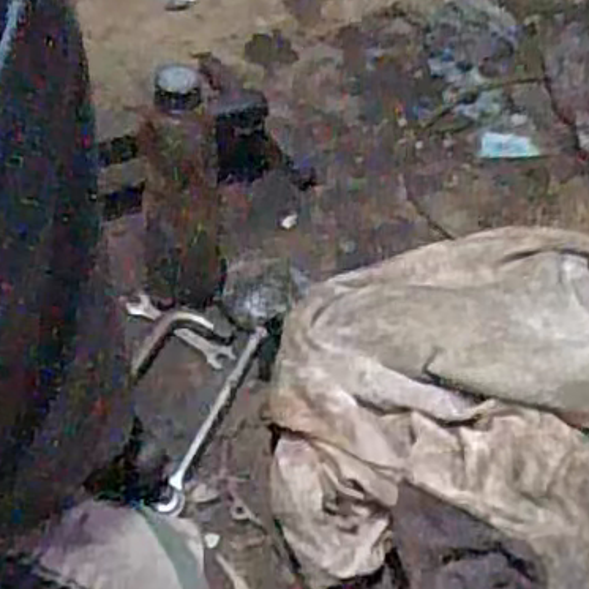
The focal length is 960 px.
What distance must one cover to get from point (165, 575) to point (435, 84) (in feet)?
2.036

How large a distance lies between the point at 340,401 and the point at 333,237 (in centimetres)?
24.3

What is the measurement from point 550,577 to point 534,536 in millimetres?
27

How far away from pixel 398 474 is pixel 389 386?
0.065 metres

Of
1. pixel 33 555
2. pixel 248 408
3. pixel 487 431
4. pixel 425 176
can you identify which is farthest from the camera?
pixel 425 176

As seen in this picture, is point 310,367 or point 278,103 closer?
point 310,367

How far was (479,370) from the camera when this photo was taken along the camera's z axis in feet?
2.238

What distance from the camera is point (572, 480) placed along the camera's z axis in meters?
0.646

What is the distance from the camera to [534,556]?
0.622 m

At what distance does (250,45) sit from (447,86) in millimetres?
222

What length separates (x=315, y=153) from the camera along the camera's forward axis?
963 mm

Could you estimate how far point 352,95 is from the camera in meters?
1.012

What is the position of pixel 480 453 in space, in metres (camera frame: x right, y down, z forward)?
(0.127, 0.108, 0.656)

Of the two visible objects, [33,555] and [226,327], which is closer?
[33,555]

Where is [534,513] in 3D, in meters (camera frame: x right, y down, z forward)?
(0.158, 0.144, 0.636)

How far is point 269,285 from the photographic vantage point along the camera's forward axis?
852 mm

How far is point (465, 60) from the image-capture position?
1.038 metres

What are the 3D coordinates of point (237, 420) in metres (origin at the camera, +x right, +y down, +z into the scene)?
(-0.044, 0.099, 0.763)

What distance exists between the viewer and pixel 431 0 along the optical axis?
111.5cm

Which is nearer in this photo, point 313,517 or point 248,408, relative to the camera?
point 313,517

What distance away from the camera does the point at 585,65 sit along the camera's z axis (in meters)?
1.025

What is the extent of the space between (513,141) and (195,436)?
464 millimetres

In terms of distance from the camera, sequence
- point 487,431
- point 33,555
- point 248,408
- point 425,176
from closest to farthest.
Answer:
point 33,555, point 487,431, point 248,408, point 425,176
